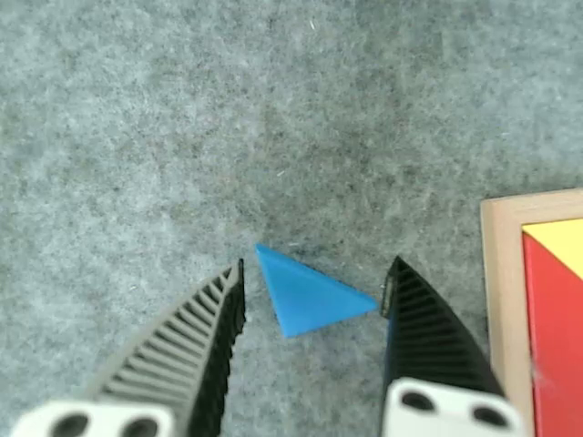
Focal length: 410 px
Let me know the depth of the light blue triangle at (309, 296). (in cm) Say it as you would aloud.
Fourteen centimetres.

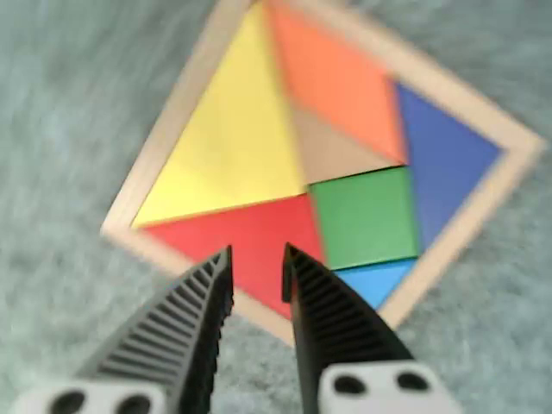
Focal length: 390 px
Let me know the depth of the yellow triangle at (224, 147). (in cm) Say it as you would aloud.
Fourteen centimetres.

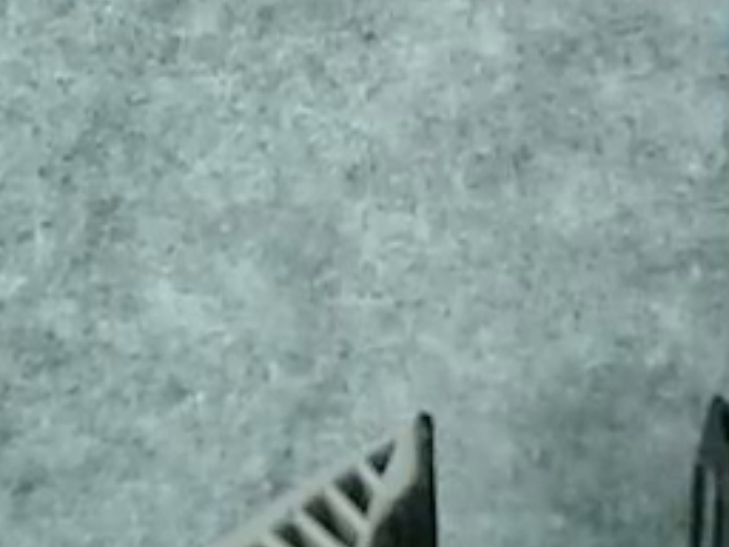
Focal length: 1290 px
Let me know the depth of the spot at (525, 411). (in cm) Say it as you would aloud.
Fifteen centimetres.

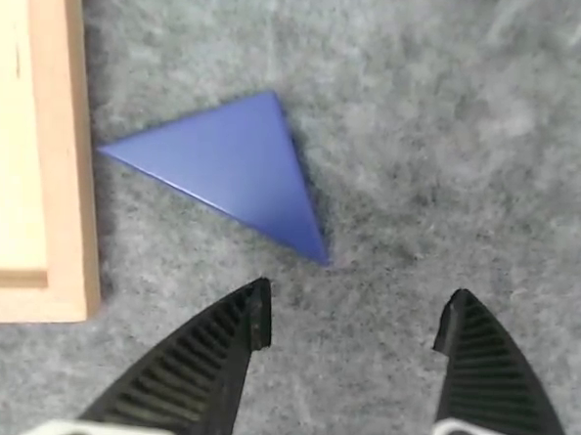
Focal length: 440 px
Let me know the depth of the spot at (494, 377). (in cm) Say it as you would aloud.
Nine centimetres.

